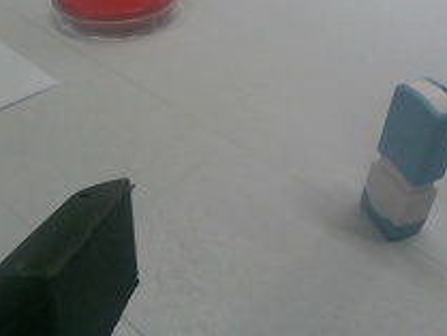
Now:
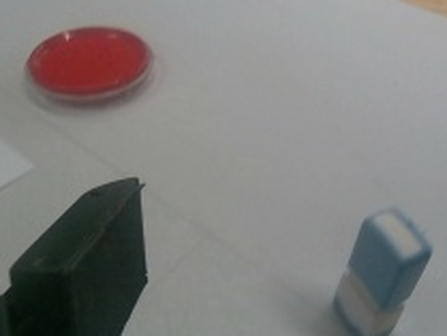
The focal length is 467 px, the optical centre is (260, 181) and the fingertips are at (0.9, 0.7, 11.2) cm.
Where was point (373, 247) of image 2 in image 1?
[405, 112]
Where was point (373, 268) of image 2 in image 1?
[404, 139]
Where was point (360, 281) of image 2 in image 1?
[390, 163]
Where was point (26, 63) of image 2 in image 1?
out of view
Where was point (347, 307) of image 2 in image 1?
[375, 198]
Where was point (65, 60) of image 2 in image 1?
out of view
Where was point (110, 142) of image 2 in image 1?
[133, 64]
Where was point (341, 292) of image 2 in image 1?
[369, 184]
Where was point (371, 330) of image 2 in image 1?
[401, 218]
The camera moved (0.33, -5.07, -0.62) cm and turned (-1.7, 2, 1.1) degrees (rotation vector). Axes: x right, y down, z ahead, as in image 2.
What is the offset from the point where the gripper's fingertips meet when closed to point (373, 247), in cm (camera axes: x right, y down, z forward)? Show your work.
Match in image 1: (405, 112)
Lens distortion: small
Without the rotation = (405, 112) rotated by (1.7, -2, -1.1) degrees = (387, 96)
Disparity in y = 96 − 247 = -151 px
Pixels from centre = 96 − 181 = -85 px
Depth = (focal length × move down − pixels from centre × move ahead) ÷ disparity = (467 × (-5.07) − (-85) × (-0.62)) ÷ (-151) = (-2367.69 − 52.7) ÷ (-151) = -2420.39 ÷ (-151) = 16.0 cm
Right of the camera = (x − centre x) × depth ÷ focal length = (373 − 260) × 16.0 ÷ 467 = 3.9 cm
Down from the camera = (y − centre y) × depth ÷ focal length = (247 − 181) × 16.0 ÷ 467 = 2.3 cm
Offset = (right, down, depth) − fingertips = (3.9, 2.3, 16.0) − (0.9, 0.7, 11.2) = (3.0, 1.6, 4.8) cm
Between the fingers? no
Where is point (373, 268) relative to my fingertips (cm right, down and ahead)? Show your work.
Match in image 1: (404, 139)
Lens distortion: small
Without the rotation = (404, 139) rotated by (1.7, -2, -1.1) degrees = (386, 123)
Disparity in y = 123 − 268 = -145 px
Pixels from centre = 123 − 181 = -58 px
Depth = (focal length × move down − pixels from centre × move ahead) ÷ disparity = (467 × (-5.07) − (-58) × (-0.62)) ÷ (-145) = (-2367.69 − 35.96) ÷ (-145) = -2403.65 ÷ (-145) = 16.6 cm
Right of the camera = (x − centre x) × depth ÷ focal length = (373 − 260) × 16.6 ÷ 467 = 4.0 cm
Down from the camera = (y − centre y) × depth ÷ focal length = (268 − 181) × 16.6 ÷ 467 = 3.1 cm
Offset = (right, down, depth) − fingertips = (4.0, 3.1, 16.6) − (0.9, 0.7, 11.2) = (3.1, 2.4, 5.4) cm
Between the fingers? no
